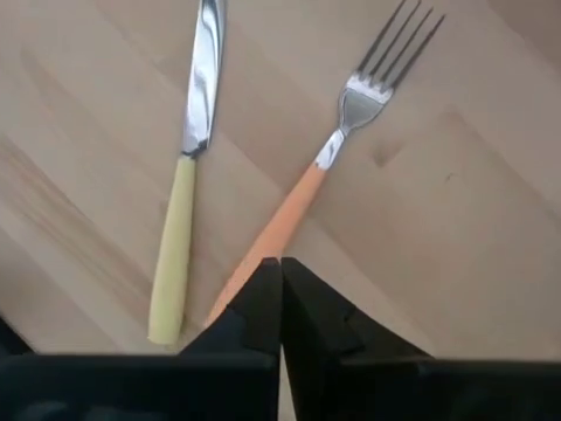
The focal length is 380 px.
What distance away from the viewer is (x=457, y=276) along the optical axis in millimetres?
214

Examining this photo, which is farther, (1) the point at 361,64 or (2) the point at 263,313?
(1) the point at 361,64

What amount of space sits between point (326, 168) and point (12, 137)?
0.192 m

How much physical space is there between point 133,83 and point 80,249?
0.106 meters

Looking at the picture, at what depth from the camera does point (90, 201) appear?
0.720ft

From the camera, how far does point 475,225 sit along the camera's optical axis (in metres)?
0.211

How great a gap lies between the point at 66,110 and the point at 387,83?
0.185m

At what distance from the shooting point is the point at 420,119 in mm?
207

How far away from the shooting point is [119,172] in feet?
0.711

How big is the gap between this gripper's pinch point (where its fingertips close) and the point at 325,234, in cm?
10.8

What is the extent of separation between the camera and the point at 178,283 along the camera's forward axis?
0.715 feet

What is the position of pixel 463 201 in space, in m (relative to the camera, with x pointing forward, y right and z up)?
(0.210, 0.096, 0.005)

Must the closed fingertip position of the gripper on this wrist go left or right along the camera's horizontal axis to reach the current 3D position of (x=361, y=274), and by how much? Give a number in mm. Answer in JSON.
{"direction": "right", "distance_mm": 45}

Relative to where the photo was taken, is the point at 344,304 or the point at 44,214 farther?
the point at 44,214

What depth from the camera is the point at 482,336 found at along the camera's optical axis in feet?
0.712

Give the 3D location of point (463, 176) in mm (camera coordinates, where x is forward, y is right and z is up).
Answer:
(209, 96, 18)

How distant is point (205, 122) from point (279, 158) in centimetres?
4.7

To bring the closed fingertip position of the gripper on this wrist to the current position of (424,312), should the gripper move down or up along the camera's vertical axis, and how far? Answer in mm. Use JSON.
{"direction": "down", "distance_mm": 38}

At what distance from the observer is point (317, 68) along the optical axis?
0.206 meters

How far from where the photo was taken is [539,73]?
202mm

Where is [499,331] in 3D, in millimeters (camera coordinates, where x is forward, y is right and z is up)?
(216, 118, -66)

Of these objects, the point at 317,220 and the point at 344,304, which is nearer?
the point at 344,304

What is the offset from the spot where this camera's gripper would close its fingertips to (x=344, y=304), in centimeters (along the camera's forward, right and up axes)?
(-3.5, 1.2, 0.0)

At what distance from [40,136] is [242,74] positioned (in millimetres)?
129

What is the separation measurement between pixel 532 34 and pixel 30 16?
0.274 meters
